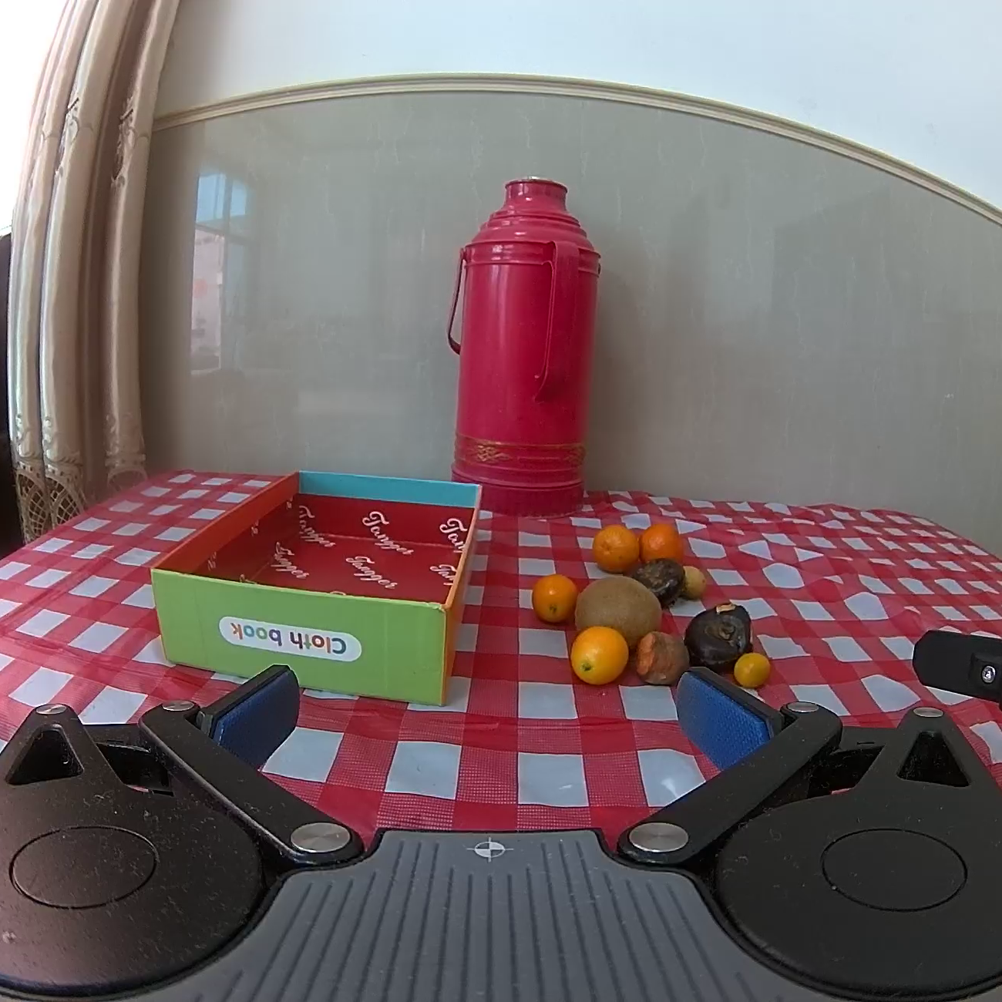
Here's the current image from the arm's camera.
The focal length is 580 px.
In the picture, is the orange at x=599, y=652 further left or further right than the box at x=364, y=603? Answer in JSON. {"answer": "right"}
Would the robot find the orange at x=599, y=652 narrow enough for its fingers, which open to 6.1 centimeters? Answer in JSON. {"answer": true}
